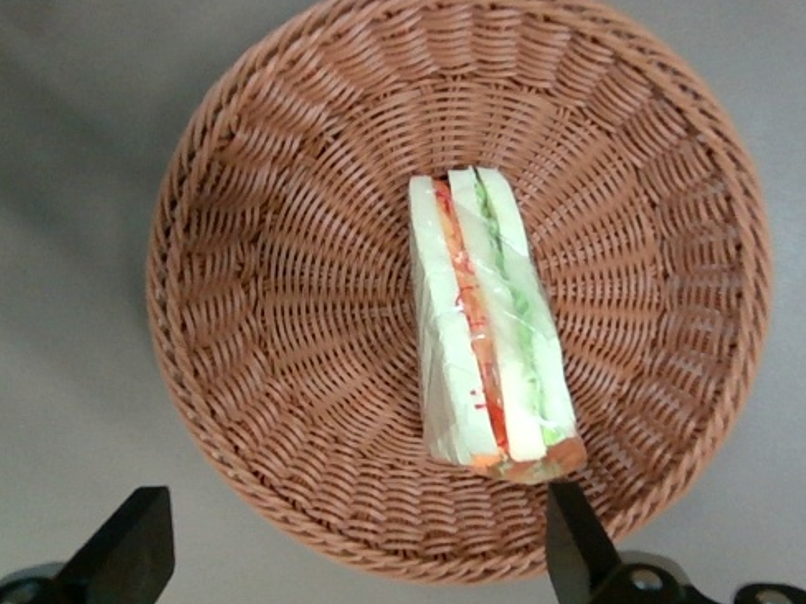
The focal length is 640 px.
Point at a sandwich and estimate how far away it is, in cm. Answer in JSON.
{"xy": [497, 408], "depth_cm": 23.9}
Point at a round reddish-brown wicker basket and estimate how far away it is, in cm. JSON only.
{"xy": [425, 73], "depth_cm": 31.8}
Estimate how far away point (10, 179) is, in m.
0.348
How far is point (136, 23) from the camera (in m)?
0.330
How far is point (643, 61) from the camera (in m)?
0.278
